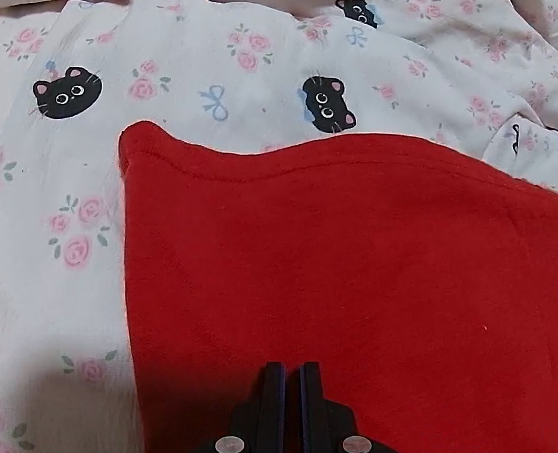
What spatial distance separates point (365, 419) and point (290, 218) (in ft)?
0.243

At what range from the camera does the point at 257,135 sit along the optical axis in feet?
0.534

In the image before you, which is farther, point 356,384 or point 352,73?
point 352,73

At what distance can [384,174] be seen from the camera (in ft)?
0.487

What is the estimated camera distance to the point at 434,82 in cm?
20.9

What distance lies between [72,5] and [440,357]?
0.802ft

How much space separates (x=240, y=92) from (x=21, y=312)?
0.131 metres

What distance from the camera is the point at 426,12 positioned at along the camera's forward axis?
220mm

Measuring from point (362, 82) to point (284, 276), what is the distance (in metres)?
0.131

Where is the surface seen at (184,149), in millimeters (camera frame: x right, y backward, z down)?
(-37, -139, -31)

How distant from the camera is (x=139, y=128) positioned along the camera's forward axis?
0.452ft

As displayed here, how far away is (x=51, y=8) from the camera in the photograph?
148mm

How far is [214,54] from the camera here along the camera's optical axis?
16.6 centimetres

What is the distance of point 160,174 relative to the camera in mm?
128

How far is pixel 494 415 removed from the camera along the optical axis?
4.44 inches

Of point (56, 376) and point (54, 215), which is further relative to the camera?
point (54, 215)

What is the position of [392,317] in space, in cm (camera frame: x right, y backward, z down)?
(4.1, -12.3, 3.2)

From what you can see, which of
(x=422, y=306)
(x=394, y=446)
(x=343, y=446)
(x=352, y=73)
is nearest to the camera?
(x=343, y=446)

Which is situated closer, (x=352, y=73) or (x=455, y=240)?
(x=455, y=240)

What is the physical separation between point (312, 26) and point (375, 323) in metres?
0.166

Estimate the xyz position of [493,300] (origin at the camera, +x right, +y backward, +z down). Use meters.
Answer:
(0.098, -0.144, 0.031)

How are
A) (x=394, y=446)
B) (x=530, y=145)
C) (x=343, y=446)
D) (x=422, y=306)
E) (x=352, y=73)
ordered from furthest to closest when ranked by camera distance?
1. (x=530, y=145)
2. (x=352, y=73)
3. (x=422, y=306)
4. (x=394, y=446)
5. (x=343, y=446)

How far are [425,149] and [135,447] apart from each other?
165 millimetres
